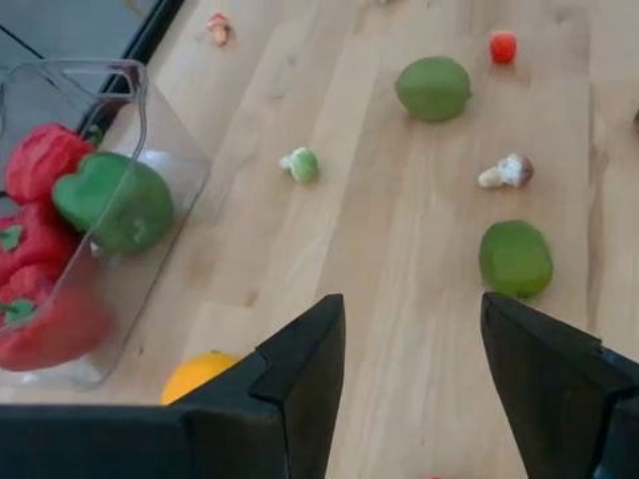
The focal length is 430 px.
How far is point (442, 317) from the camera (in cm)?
29.7
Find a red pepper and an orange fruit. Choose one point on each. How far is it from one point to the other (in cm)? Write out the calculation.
Red pepper: at (49, 152), depth ≈ 36.4 cm
Orange fruit: at (200, 367), depth ≈ 27.6 cm
Offset in the image plane ≈ 22.8 cm
Depth offset = 36.4 - 27.6 = 8.8 cm
Straight-line distance = √(offset in the image plane² + depth offset²) = √(22.8² + 8.8²) = 24.4 cm
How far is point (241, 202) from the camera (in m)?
0.387
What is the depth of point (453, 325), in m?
0.293
